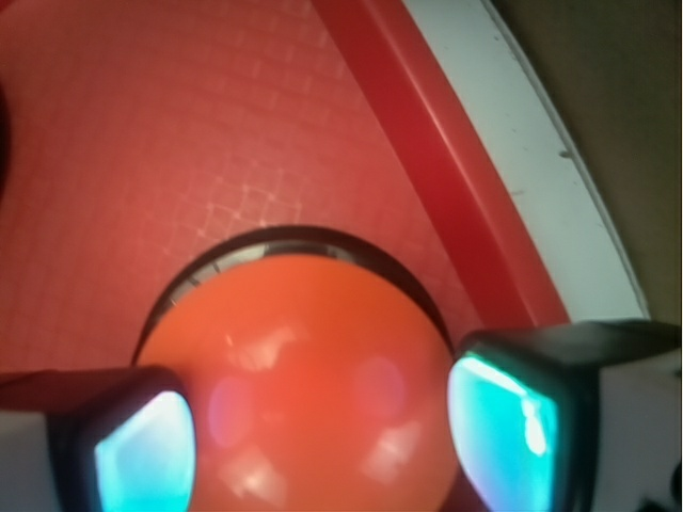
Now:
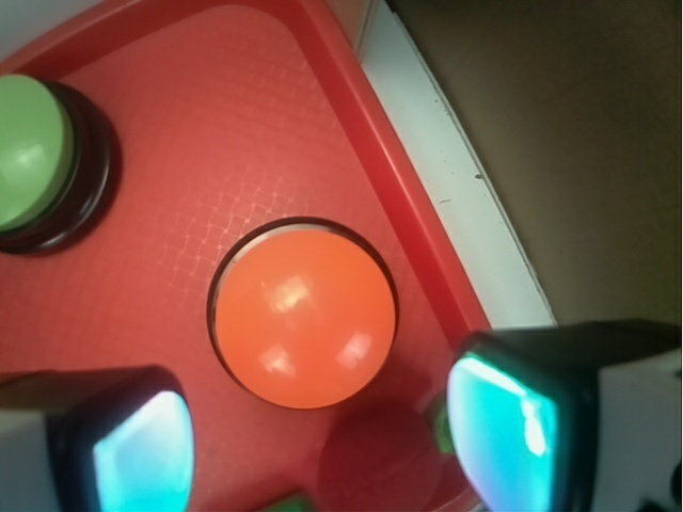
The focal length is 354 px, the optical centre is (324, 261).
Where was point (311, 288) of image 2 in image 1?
[306, 378]
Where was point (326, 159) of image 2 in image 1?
[328, 130]
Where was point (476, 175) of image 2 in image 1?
[561, 152]
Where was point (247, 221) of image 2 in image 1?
[201, 236]
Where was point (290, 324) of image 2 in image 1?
[269, 449]
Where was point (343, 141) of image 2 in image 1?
[355, 100]
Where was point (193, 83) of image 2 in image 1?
[115, 20]
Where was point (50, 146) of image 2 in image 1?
out of view
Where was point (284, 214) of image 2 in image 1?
[262, 223]
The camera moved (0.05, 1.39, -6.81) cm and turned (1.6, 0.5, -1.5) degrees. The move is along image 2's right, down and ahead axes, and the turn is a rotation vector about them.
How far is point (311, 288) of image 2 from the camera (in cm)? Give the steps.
Match in image 1: (306, 378)
Lens distortion: small
Without the rotation = (306, 378) rotated by (-1.6, -0.5, 1.5) degrees = (299, 389)
Disparity in y = 389 - 288 = 101 px
Pixels from centre = 389 - 261 = 128 px
Depth = (focal length · move down - pixels from centre · move ahead) / disparity = (354 · 1.39 - 128 · (-6.81)) / 101 = (492.06 - (-871.68)) / 101 = 1363.74 / 101 = 13.5 cm
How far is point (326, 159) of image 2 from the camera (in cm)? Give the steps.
Match in image 1: (328, 130)
Lens distortion: small
Without the rotation = (328, 130) rotated by (-1.6, -0.5, 1.5) degrees = (328, 141)
Disparity in y = 141 - 159 = -18 px
Pixels from centre = 141 - 261 = -120 px
Depth = (focal length · move down - pixels from centre · move ahead) / disparity = (354 · 1.39 - (-120) · (-6.81)) / (-18) = (492.06 - 817.2) / (-18) = -325.14 / (-18) = 18.1 cm
